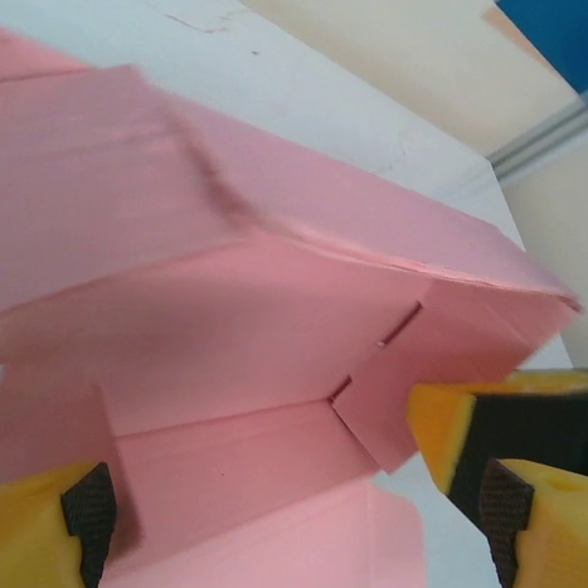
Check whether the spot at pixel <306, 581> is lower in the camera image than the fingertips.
yes
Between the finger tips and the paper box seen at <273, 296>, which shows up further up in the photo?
the paper box seen at <273, 296>
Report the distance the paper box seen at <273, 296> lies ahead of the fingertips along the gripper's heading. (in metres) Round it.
0.05 m
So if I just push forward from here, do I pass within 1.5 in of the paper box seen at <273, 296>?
yes
